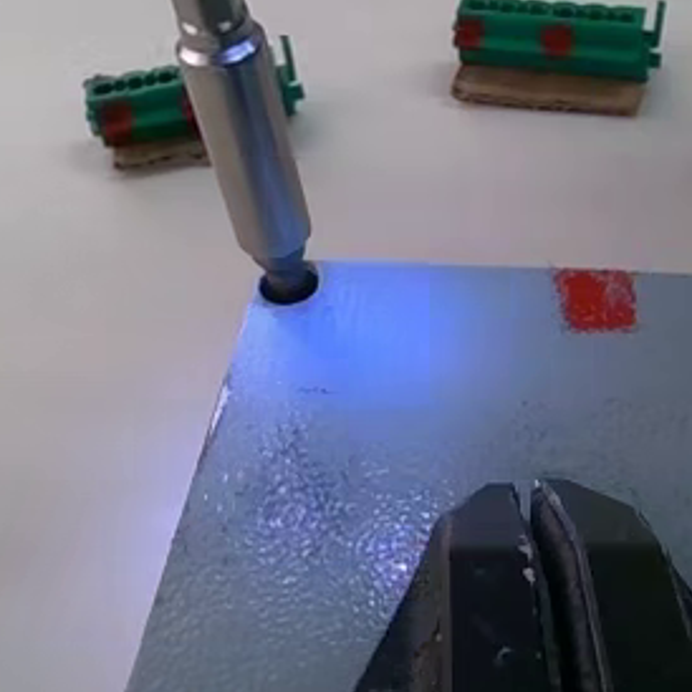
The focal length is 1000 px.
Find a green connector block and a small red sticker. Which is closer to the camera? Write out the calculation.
Green connector block: pixel (511, 34), depth ≈ 23.0 cm
Small red sticker: pixel (594, 299), depth ≈ 12.4 cm
Comparison: 12.4 < 23.0
Answer: small red sticker
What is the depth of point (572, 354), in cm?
11.9
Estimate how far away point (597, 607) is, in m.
0.074
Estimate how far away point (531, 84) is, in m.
0.238
